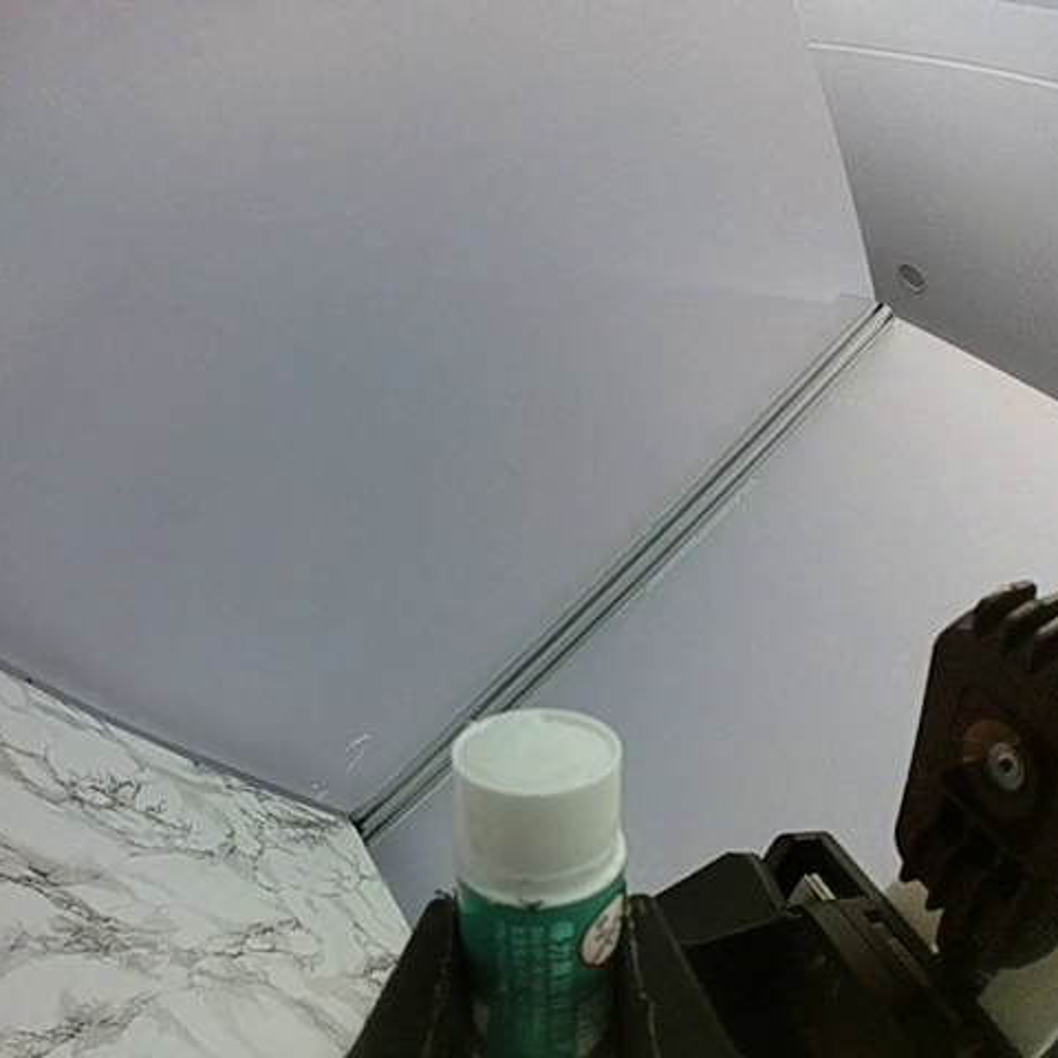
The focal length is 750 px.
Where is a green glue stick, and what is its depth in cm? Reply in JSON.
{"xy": [538, 843], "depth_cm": 6.9}
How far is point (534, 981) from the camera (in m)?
0.07
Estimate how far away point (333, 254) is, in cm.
51.6
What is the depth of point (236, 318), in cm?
50.0
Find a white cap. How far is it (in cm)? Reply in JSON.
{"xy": [534, 770], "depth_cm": 7.1}
